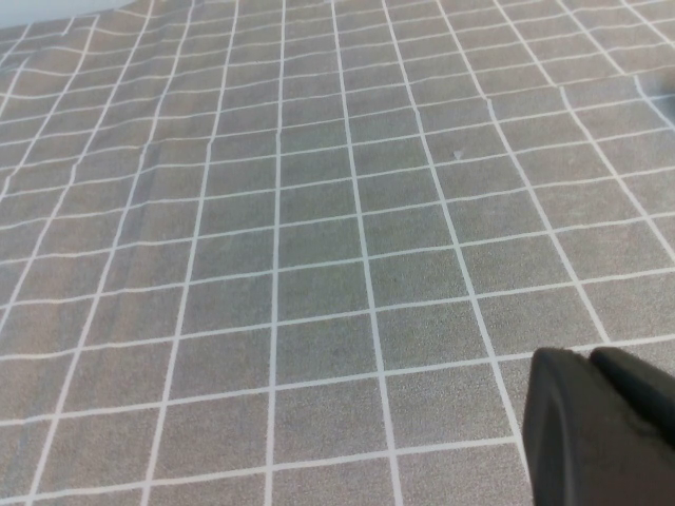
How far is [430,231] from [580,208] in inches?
3.17

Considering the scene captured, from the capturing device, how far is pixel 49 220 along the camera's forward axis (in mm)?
422

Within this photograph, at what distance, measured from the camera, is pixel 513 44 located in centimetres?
50.4

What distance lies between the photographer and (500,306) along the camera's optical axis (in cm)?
30.2

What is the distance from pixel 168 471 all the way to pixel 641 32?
1.496 ft

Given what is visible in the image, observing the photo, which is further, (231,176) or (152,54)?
(152,54)

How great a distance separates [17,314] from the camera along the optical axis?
1.167 ft

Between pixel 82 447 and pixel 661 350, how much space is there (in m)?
0.251

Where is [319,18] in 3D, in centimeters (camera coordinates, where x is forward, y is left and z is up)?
(61.4, 1.4, 23.3)

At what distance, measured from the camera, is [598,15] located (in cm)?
51.8

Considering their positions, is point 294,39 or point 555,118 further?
point 294,39

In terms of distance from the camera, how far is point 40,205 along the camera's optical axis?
43.9 cm

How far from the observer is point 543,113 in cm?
42.2

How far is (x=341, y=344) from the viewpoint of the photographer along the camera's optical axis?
300 mm

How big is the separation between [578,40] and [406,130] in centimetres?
16.8

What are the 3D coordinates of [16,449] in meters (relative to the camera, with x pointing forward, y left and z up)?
(0.286, 0.141, -0.084)

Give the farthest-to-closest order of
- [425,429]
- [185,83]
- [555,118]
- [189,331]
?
[185,83] > [555,118] > [189,331] > [425,429]

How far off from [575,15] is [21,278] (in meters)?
0.460

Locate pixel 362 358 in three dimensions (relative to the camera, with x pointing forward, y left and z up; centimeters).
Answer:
(29.1, -1.3, -4.5)

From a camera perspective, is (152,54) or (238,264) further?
(152,54)

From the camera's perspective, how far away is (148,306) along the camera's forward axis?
0.342 metres

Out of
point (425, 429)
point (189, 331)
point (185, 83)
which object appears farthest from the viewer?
point (185, 83)

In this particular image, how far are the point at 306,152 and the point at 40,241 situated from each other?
180mm
